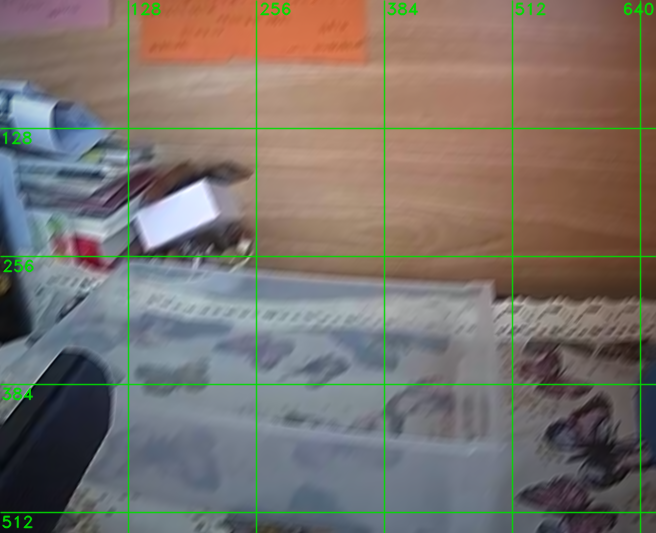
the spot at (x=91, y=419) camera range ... 104 mm
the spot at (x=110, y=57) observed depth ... 535 mm
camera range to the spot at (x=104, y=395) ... 109 mm
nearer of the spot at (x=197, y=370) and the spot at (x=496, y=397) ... the spot at (x=496, y=397)
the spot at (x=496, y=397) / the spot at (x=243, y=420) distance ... 119 mm
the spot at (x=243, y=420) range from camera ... 281 mm
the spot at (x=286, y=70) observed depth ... 512 mm
